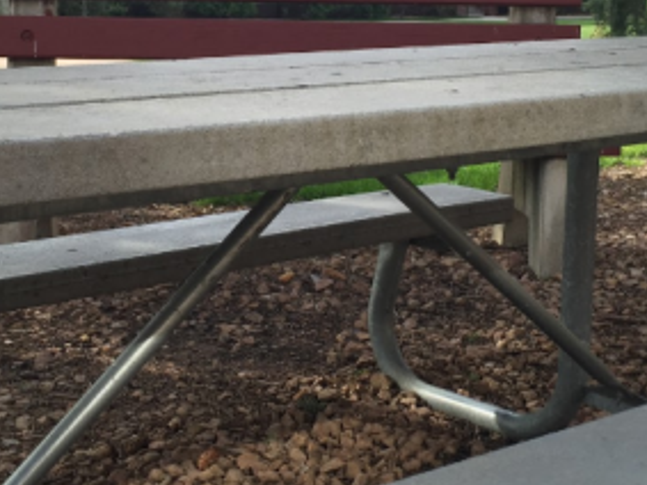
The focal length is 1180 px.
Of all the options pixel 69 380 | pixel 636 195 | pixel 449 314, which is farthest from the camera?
pixel 636 195

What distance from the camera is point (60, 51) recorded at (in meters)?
4.35

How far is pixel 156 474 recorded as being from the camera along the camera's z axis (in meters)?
2.68

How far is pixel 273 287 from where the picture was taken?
163 inches

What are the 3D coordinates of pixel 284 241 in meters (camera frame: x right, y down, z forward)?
(-0.10, 0.00, 2.94)

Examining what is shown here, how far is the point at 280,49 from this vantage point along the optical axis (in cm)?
460

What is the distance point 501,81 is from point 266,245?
115 cm

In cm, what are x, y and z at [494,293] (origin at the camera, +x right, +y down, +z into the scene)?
(59, 17, 410)

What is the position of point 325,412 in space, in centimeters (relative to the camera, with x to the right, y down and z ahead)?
(1, 43, 307)

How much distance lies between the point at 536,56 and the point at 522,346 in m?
1.31

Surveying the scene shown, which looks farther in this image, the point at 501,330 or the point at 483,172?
the point at 483,172

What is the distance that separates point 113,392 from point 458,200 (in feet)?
6.32

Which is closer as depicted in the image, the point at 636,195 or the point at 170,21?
the point at 170,21

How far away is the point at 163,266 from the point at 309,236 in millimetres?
439

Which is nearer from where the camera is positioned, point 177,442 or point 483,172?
point 177,442

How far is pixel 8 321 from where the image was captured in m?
3.80

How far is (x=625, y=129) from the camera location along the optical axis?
175 centimetres

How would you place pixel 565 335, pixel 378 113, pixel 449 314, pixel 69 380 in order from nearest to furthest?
pixel 378 113 < pixel 565 335 < pixel 69 380 < pixel 449 314

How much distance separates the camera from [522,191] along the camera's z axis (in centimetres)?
439

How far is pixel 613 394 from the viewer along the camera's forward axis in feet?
8.97

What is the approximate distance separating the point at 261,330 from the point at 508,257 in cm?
125

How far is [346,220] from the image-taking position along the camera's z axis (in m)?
3.06

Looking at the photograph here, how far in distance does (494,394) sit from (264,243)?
795 mm
